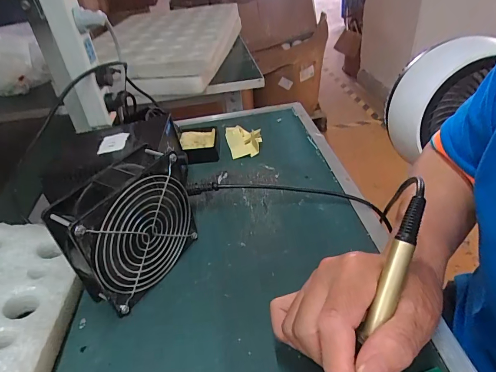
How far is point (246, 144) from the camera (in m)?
0.525
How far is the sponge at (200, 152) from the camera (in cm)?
53.4
